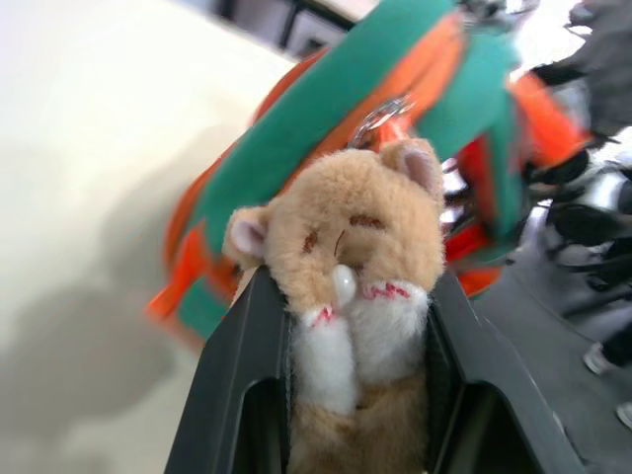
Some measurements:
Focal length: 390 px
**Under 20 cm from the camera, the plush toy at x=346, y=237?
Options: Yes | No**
Yes

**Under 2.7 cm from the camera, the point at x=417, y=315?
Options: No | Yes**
No

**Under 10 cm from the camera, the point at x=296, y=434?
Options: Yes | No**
Yes

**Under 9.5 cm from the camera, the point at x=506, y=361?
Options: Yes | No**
Yes

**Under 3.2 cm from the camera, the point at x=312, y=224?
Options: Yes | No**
No

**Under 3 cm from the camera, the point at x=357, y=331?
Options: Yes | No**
No

